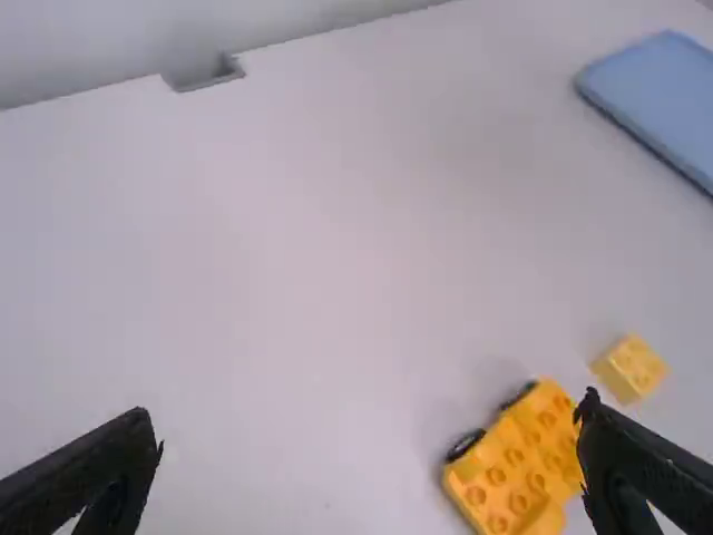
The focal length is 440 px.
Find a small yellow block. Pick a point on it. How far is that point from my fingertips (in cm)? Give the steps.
Where the fingertips would meet: pixel (368, 429), depth: about 9.5 cm
Small yellow block: pixel (630, 368), depth: about 28.4 cm
Forward = object depth - fingertip depth = 28.4 - 9.5 = 18.9 cm
Right of the fingertips: about 17.3 cm
Down from the fingertips: about 2.9 cm
Straight-line distance = sqrt(forward^2 + right^2 + down^2) = sqrt(18.9^2 + 17.3^2 + 2.9^2) = 25.8 cm
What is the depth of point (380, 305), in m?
0.291
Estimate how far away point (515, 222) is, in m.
0.359
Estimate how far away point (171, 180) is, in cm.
30.7
